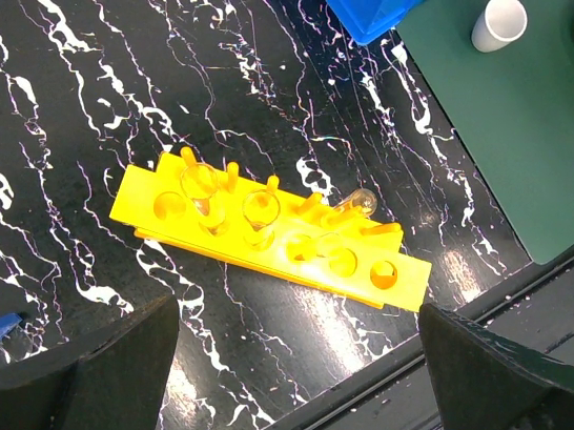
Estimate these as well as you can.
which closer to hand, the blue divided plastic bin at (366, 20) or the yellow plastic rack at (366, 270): The yellow plastic rack.
